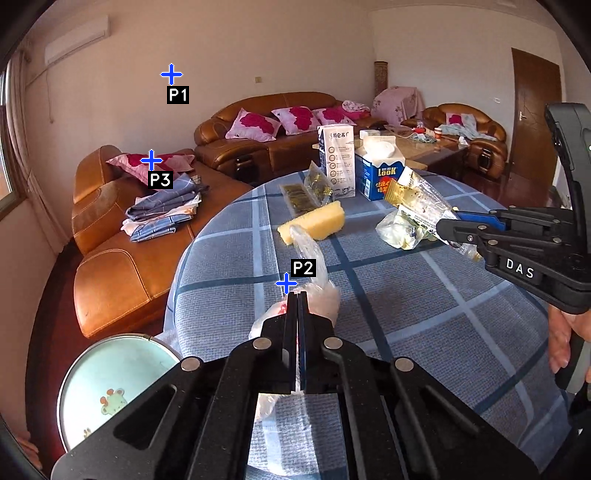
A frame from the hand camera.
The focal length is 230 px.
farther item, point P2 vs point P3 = point P3
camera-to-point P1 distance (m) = 1.65
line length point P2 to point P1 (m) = 2.65
